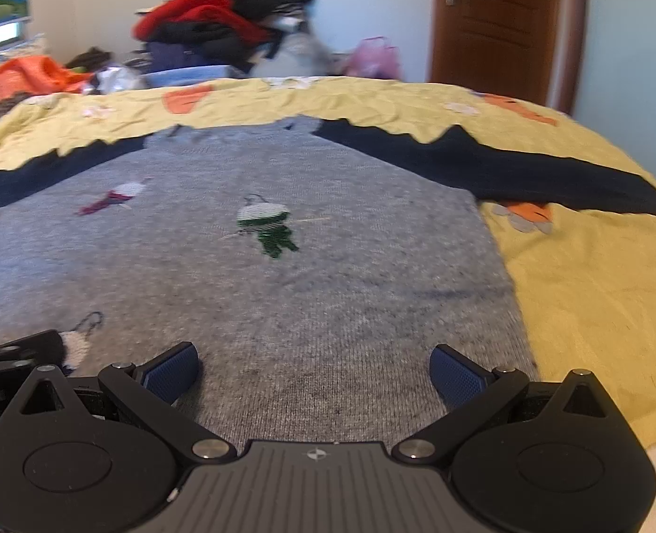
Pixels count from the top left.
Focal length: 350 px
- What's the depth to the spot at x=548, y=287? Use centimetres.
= 17.9
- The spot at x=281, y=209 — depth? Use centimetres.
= 23.2
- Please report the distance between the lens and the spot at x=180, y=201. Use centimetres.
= 24.1
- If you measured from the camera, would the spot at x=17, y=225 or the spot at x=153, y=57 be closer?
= spot at x=17, y=225
